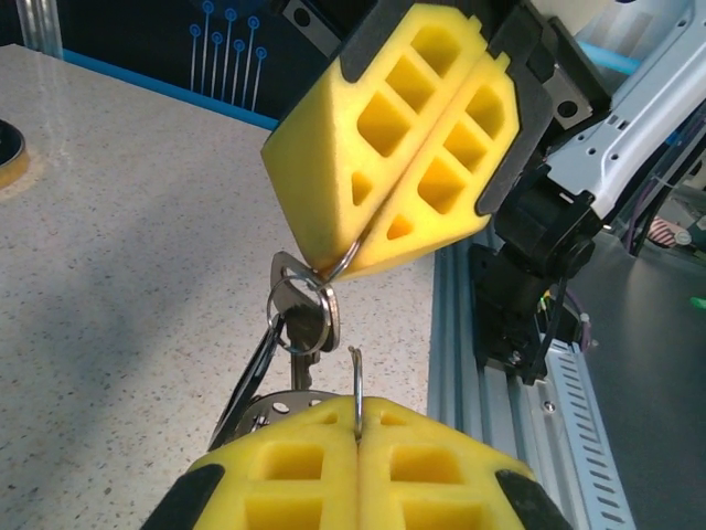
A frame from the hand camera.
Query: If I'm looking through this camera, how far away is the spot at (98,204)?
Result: Maybe 17.0 inches.
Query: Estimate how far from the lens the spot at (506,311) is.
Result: I'd estimate 17.6 inches.
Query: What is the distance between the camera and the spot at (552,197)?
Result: The camera is 15.2 inches from the spot at (552,197).
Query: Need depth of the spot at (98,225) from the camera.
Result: Estimated at 16.0 inches.
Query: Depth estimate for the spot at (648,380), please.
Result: Maybe 17.8 inches.
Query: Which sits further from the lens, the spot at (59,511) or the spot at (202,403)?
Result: Probably the spot at (202,403).
